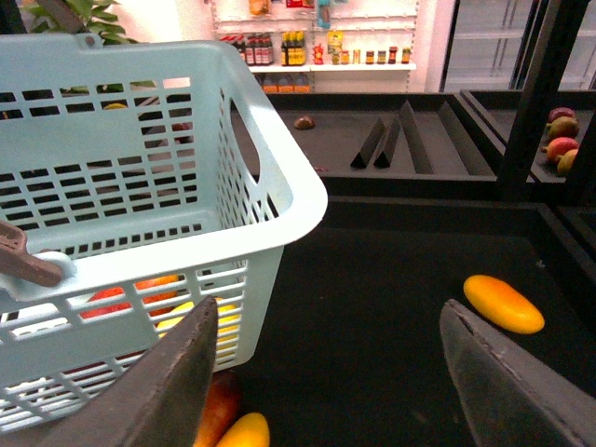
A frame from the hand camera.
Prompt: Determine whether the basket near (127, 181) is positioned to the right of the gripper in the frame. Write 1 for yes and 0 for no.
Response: 0

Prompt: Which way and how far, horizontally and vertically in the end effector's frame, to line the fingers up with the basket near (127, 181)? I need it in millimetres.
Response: 195 millimetres to the left; 87 millimetres down

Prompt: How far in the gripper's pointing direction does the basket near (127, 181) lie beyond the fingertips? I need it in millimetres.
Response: 297 millimetres

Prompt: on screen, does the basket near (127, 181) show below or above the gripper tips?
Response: above

